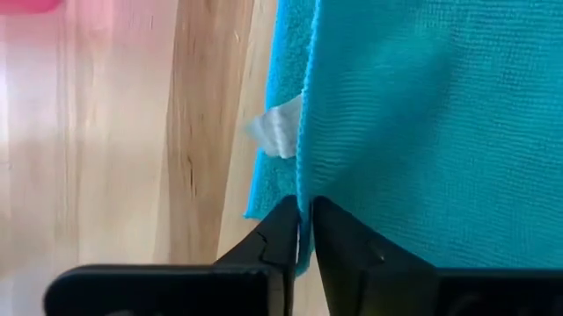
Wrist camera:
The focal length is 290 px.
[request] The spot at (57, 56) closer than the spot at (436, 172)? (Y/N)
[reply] N
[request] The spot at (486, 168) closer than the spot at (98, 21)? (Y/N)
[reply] Y
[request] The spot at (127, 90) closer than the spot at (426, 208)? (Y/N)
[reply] N
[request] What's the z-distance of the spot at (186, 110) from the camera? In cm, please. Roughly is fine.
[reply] 15
